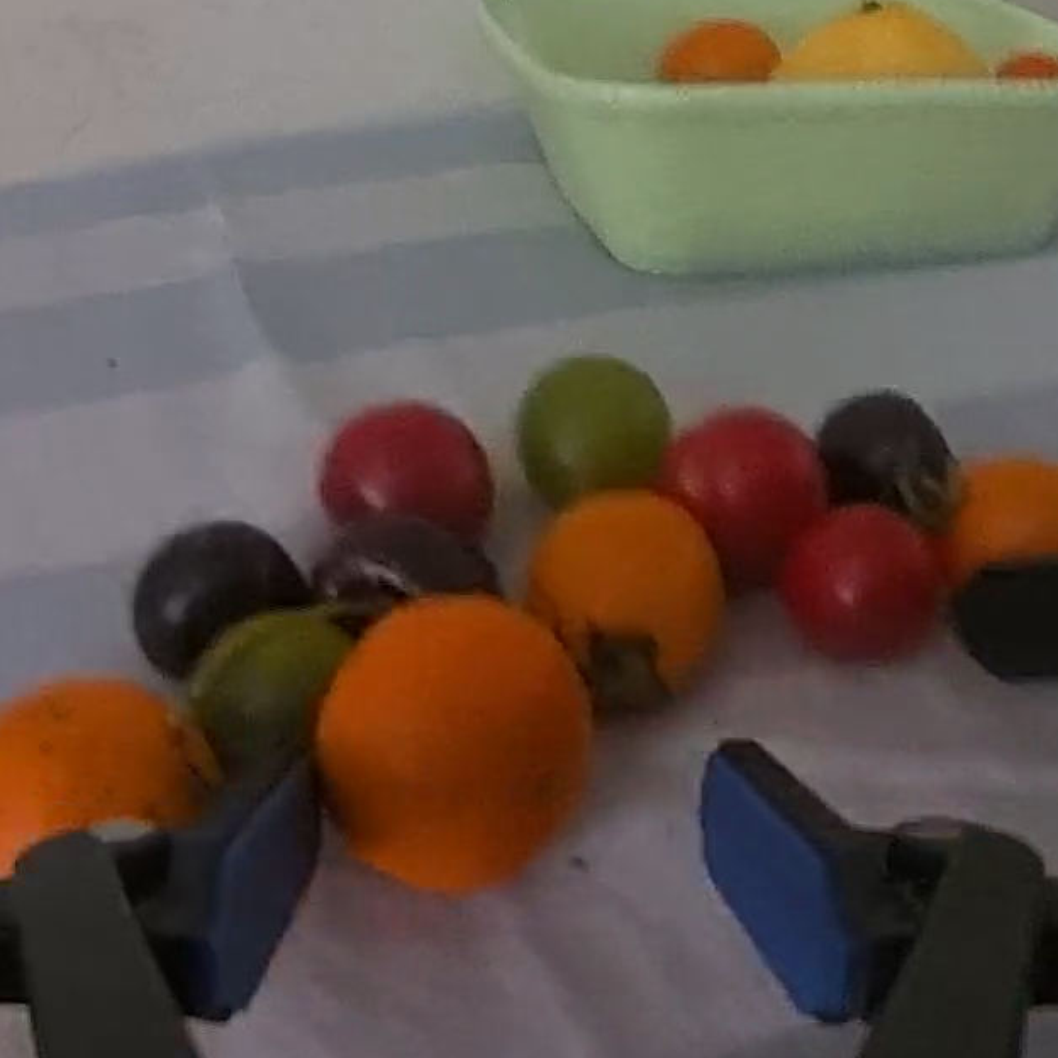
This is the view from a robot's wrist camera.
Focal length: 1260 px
Looking at this photo, what's the depth of the large orange fruit at pixel [455, 743], in millimeters? No need to be exact. Reply in plain English. If something is missing from the image, reply "skip". Depth: 142 mm.
Give a pixel on a yellow fruit, and its distance along the optical axis in millimeters. If something is missing from the image, reply "skip". [884, 44], 312 mm
Can you see a light green basket? Yes
